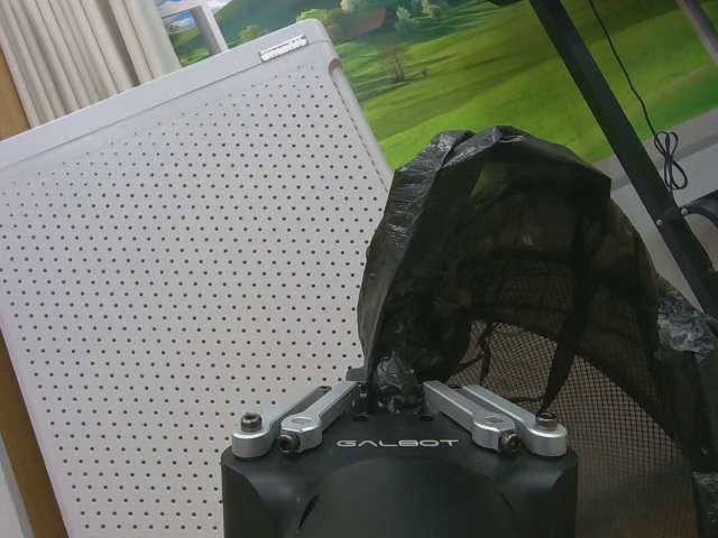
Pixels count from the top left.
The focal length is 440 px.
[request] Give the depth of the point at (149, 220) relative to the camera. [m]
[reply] approx. 0.572 metres
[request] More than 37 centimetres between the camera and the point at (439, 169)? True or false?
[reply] false
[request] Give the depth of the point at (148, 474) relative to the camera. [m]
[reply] approx. 0.526 metres
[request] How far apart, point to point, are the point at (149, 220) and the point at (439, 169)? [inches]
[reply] approx. 19.9 inches
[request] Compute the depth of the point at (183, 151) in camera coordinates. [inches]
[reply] approx. 23.0 inches
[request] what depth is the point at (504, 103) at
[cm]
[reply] approx. 115.4 centimetres
